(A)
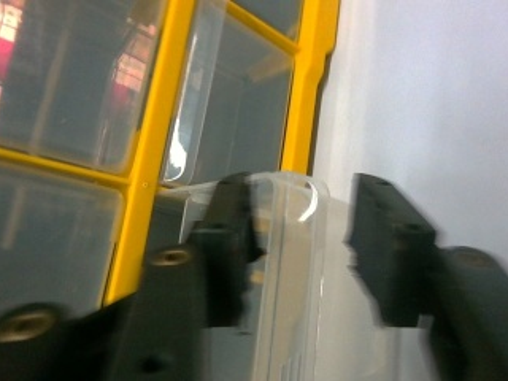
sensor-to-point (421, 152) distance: 7.1 inches
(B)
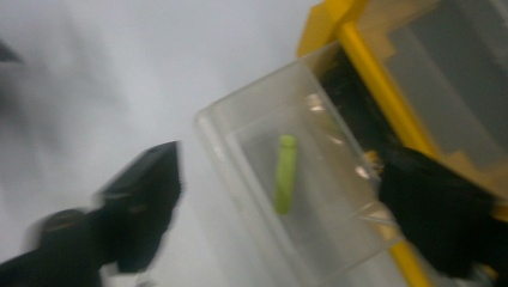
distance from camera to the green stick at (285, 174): 8.4 inches
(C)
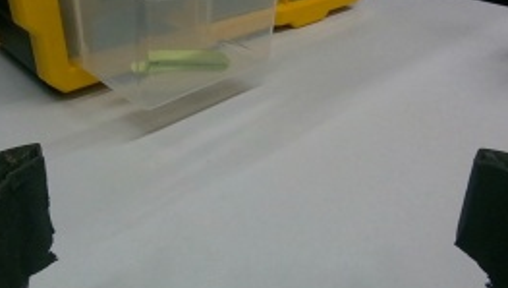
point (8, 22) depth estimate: 11.3 inches
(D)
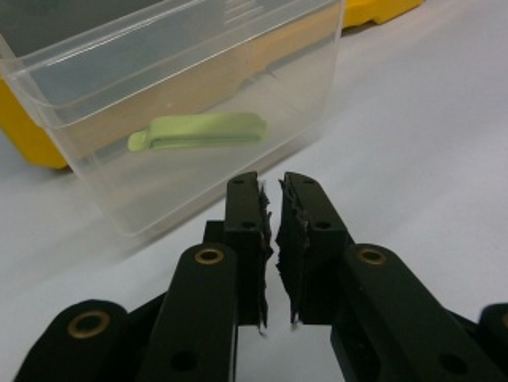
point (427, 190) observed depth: 6.8 inches
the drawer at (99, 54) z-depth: 3.1 inches
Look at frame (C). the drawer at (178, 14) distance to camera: 9.0 inches
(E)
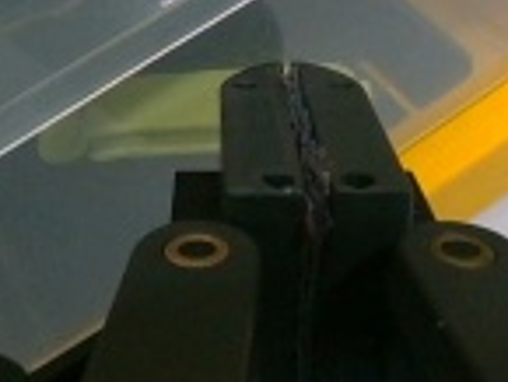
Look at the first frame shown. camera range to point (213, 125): 8.0 inches
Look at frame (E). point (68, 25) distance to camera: 2.9 inches
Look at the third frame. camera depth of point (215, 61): 10.7 inches
